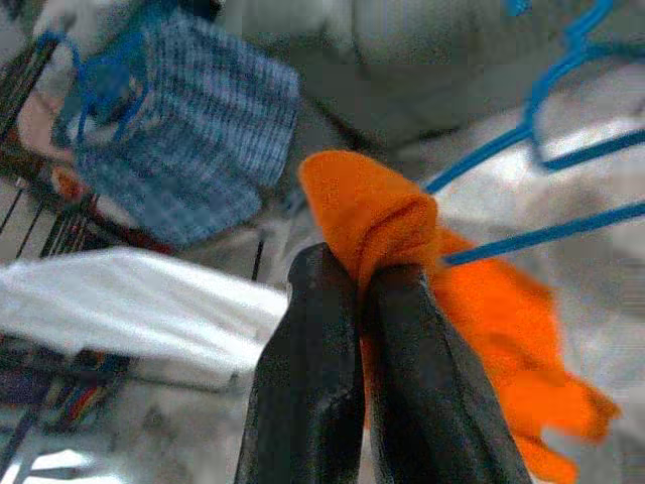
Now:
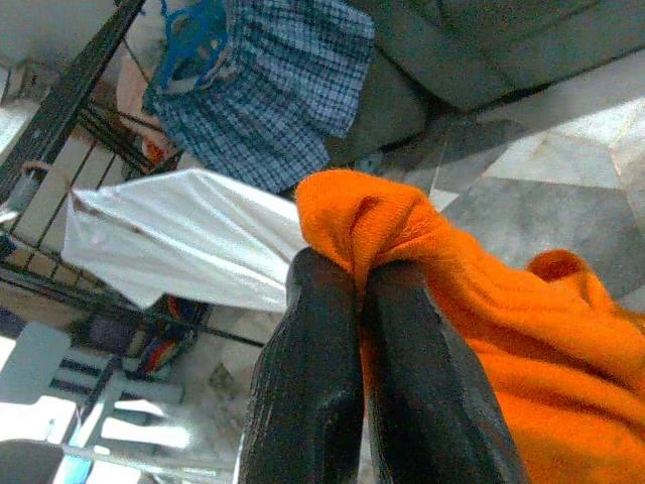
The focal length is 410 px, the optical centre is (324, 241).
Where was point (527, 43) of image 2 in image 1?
[439, 95]
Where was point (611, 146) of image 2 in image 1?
[514, 188]
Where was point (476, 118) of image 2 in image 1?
[395, 156]
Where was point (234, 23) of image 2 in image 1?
[155, 76]
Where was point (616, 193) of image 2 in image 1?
[519, 231]
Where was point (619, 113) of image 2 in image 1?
[519, 157]
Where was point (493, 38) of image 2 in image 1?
[409, 90]
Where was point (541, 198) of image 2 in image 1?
[458, 235]
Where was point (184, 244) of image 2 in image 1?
[113, 315]
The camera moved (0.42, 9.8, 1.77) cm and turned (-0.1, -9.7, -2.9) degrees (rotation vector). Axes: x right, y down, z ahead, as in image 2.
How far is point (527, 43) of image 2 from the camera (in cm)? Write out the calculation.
In image 1: (439, 95)
Lens distortion: small
With the camera's turn undone = (439, 95) rotated by (0.1, 9.7, 2.9) degrees = (526, 93)
Parallax in y = 93 − 43 = 50 px
Pixels from centre = 93 − 241 = -148 px
Depth = (focal length × move down − pixels from centre × move ahead) ÷ parallax = (410 × 9.8 − (-148) × 1.77) ÷ 50 = (4018 − (-261.96)) ÷ 50 = 4279.96 ÷ 50 = 85.6 cm
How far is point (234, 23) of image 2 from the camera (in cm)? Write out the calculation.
In image 1: (155, 76)
Lens distortion: small
With the camera's turn undone = (155, 76) rotated by (0.1, 9.7, 2.9) degrees = (239, 77)
Parallax in y = 77 − 23 = 54 px
Pixels from centre = 77 − 241 = -164 px
Depth = (focal length × move down − pixels from centre × move ahead) ÷ parallax = (410 × 9.8 − (-164) × 1.77) ÷ 54 = (4018 − (-290.28)) ÷ 54 = 4308.28 ÷ 54 = 79.8 cm
